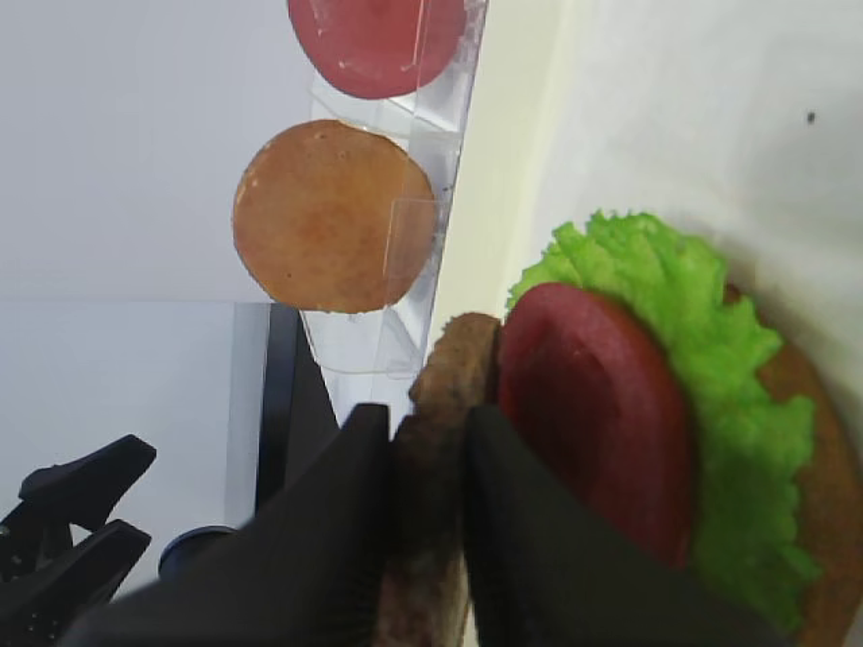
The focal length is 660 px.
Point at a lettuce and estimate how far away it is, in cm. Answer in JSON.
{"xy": [664, 272], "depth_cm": 13.7}
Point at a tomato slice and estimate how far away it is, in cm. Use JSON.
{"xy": [588, 391], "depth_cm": 15.2}
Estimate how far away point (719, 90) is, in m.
0.16
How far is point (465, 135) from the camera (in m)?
0.24
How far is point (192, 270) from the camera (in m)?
0.75
